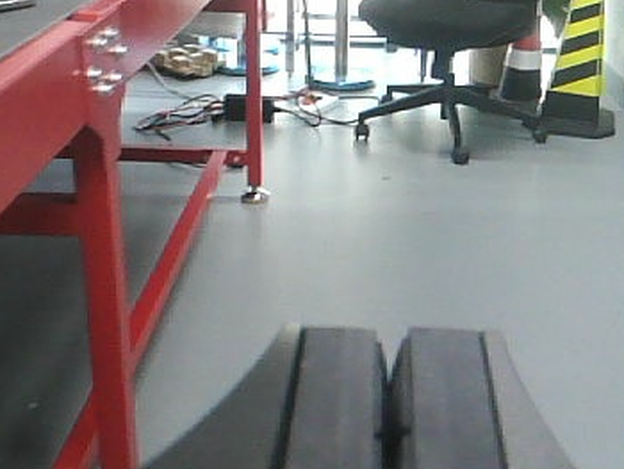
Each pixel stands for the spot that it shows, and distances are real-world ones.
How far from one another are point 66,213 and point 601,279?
1.396 m

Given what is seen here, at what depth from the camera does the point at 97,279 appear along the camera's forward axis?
1.097m

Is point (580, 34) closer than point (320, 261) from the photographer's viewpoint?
No

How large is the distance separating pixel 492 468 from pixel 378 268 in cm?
203.2

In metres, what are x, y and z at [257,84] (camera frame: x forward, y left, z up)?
(2.415, 0.149, 0.412)

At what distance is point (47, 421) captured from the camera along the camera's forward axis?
1.541 m

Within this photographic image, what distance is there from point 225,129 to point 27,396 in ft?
5.494

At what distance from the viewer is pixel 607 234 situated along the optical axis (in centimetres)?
229.4

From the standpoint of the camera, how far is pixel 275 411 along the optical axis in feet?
0.338

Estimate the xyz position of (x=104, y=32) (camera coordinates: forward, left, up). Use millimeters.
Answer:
(979, 227, 222)

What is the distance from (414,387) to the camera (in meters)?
0.106

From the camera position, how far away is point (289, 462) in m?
0.094

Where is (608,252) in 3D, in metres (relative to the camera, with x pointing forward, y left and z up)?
(2.188, -0.750, -0.045)

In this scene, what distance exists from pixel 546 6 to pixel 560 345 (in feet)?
6.387

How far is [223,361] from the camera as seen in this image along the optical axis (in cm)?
175.3

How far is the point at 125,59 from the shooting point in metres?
1.047

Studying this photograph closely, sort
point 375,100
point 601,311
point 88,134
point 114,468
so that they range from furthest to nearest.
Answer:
point 375,100
point 601,311
point 114,468
point 88,134

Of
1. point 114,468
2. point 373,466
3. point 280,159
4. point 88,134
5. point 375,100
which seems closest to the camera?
point 373,466

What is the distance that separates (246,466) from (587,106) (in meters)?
3.272

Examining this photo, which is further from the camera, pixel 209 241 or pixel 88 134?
pixel 209 241

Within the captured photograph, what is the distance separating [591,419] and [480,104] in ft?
5.751

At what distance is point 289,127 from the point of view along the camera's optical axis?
316.1 cm

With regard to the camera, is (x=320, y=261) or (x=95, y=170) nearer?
(x=95, y=170)
